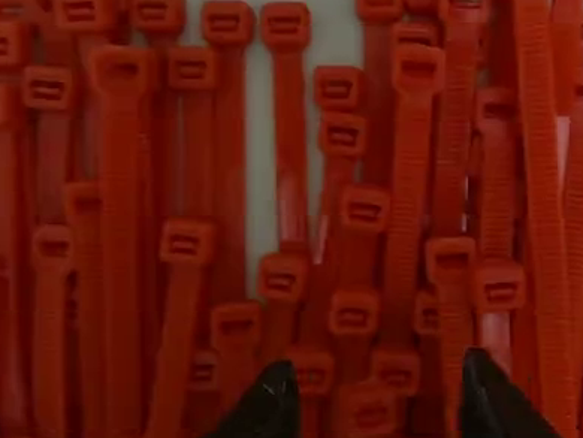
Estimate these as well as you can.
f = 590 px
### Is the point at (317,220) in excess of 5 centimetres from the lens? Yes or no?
yes

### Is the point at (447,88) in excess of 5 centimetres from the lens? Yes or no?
yes

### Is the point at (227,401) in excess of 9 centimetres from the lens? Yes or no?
yes

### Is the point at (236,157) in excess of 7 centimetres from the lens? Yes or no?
yes

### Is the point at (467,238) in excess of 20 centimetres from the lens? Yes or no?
no

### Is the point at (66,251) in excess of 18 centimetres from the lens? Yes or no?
no

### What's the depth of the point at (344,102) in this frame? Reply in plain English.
The estimated depth of the point at (344,102) from the camera is 10.8 centimetres.

